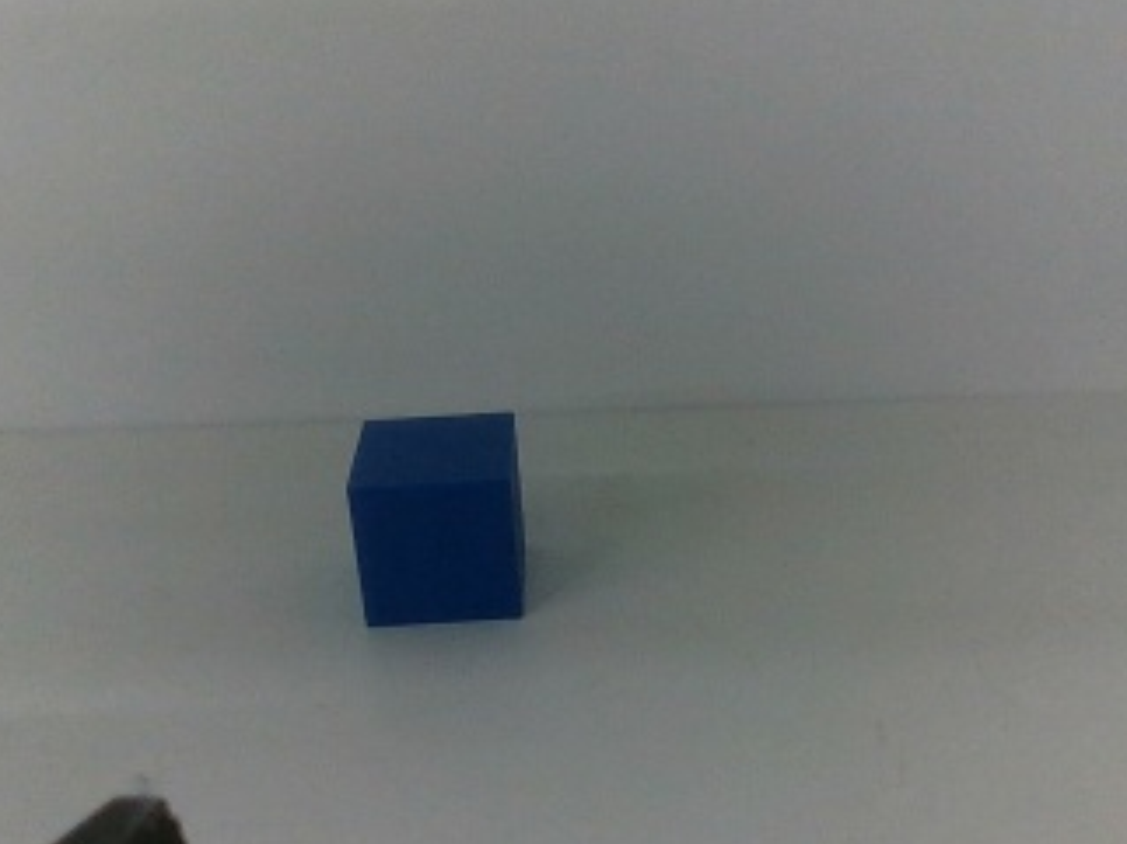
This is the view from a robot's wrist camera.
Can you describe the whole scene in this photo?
A plain blue cube sits on a pale, smooth surface in front of a pale upright backdrop. The lighting is dim, and a soft shadow falls beside the cube. A dark, blurry tip pokes in at the bottom left corner.
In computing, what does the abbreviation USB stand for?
Universal Serial Bus
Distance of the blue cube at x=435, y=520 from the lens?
Roughly 19.3in.
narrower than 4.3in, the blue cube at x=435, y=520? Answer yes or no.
Yes.
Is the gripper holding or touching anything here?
No, it does not appear to be holding or touching anything.
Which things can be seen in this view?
There is a blue cube, a pale surface, a pale backdrop and a dark tip at the bottom left edge.
